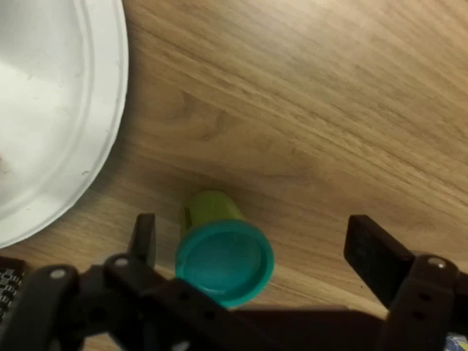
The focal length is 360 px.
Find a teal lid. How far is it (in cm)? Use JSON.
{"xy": [224, 255], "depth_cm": 18.1}
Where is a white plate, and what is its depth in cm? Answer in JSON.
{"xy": [17, 64], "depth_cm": 18.5}
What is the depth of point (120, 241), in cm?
23.0
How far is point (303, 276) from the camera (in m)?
0.25
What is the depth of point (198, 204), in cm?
20.7
